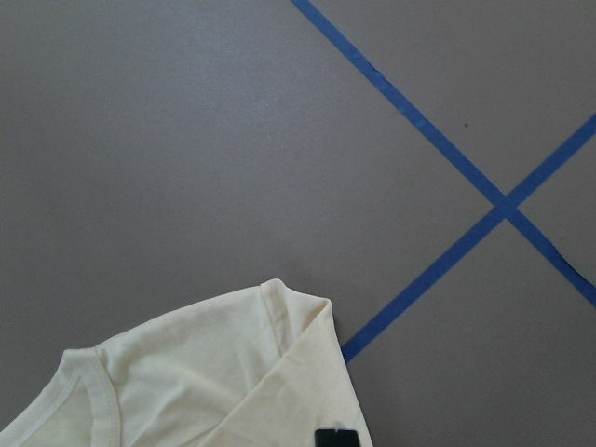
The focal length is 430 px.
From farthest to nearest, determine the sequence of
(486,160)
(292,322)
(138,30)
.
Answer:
(138,30) > (486,160) > (292,322)

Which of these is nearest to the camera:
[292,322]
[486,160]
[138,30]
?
[292,322]

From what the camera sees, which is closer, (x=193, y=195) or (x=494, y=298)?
(x=494, y=298)

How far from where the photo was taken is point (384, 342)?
0.274 meters

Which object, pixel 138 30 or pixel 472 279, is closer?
pixel 472 279

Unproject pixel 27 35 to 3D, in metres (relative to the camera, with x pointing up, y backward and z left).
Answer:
(0.143, -0.329, 0.209)

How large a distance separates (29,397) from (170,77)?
0.237m

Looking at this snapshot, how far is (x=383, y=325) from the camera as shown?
27.6 centimetres

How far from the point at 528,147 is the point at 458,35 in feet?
0.306

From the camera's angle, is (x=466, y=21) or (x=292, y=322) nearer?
(x=292, y=322)

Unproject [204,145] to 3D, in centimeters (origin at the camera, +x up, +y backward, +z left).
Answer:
(5.4, -30.3, 6.7)

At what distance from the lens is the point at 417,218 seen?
0.286 meters

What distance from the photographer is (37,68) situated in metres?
0.324

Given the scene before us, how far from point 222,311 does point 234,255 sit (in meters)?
0.037

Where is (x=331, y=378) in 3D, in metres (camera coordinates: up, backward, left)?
(-0.095, -0.260, -0.019)

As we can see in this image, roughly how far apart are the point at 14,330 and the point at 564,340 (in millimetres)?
358

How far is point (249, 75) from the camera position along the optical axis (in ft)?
1.020

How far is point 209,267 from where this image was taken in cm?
28.7

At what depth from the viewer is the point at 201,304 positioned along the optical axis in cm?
27.8

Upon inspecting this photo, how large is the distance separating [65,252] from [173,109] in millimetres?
125

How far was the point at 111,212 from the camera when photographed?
0.978 ft

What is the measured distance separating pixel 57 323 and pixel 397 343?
0.737 feet

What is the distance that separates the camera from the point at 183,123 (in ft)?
1.009
